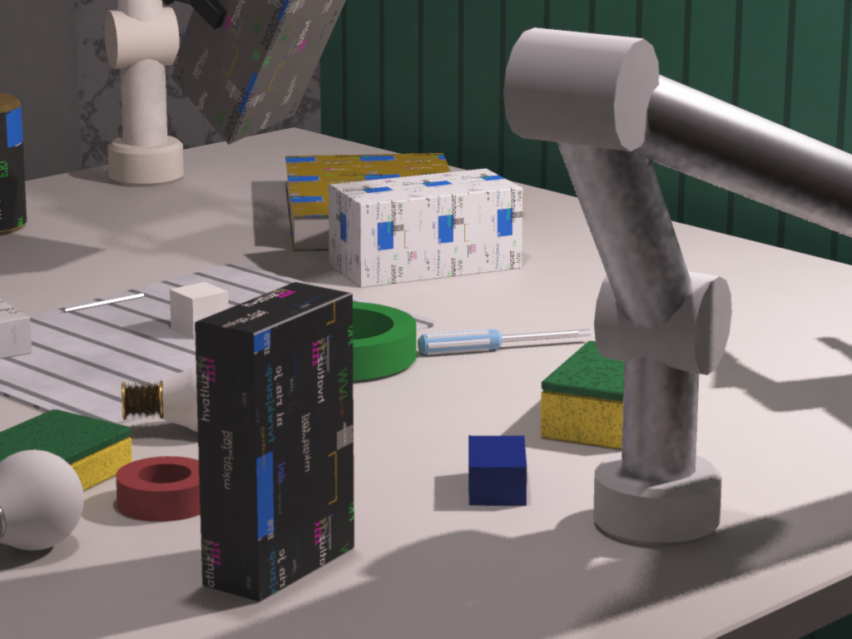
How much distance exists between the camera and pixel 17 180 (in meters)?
1.954

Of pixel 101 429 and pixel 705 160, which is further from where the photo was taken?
pixel 101 429

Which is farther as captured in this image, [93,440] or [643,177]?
[93,440]

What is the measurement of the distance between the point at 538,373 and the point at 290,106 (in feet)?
1.080

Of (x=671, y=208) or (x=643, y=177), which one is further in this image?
(x=671, y=208)

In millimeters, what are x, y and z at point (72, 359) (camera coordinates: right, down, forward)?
(-248, 28, 1635)

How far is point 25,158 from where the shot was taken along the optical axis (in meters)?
5.438

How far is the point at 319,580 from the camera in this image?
4.195ft

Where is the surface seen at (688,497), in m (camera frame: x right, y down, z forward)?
(0.148, 0.100, 1.315)

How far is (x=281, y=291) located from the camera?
1277 mm

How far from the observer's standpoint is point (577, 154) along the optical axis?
1.185 metres

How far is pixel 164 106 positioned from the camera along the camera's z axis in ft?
6.946

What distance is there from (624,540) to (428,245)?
0.539 m

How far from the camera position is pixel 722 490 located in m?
1.407

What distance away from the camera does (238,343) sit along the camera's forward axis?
1.212 meters

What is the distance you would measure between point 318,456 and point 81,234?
738 millimetres

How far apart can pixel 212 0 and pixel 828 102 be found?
0.533 m
